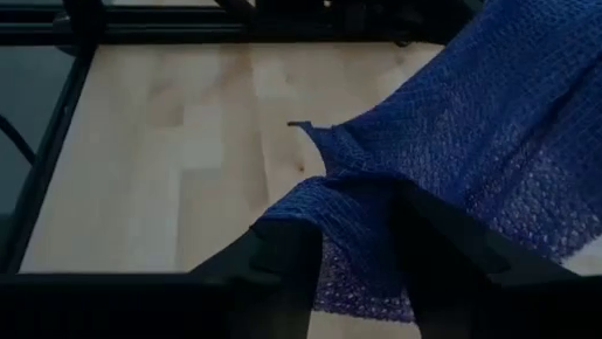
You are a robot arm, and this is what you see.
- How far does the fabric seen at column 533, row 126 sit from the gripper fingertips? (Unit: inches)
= 2.2
